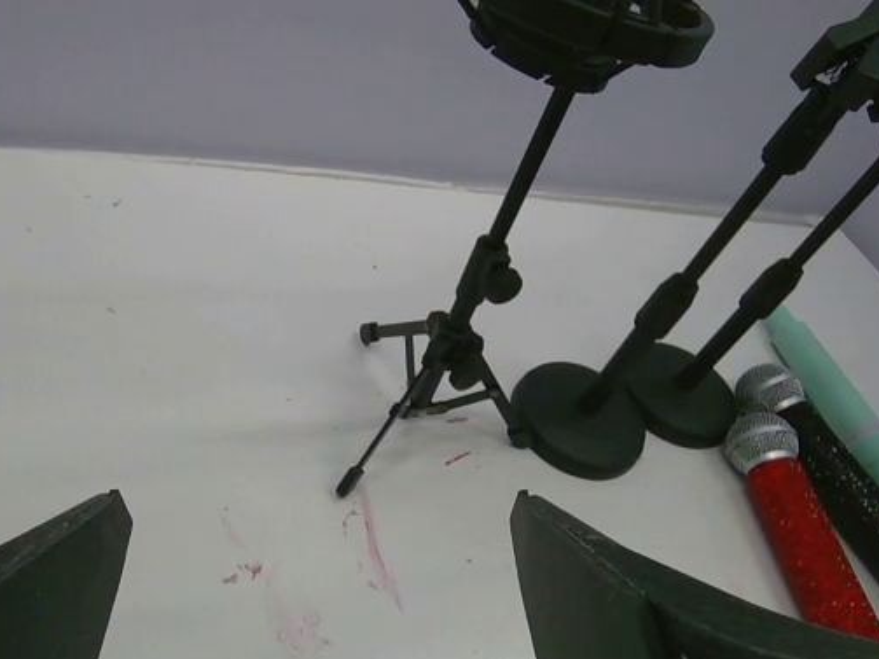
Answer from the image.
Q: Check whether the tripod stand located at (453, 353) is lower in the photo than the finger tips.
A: no
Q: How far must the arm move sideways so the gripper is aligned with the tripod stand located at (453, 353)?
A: right 7.4 cm
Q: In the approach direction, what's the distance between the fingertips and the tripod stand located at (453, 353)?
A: 23.3 cm
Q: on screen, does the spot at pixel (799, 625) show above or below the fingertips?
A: below
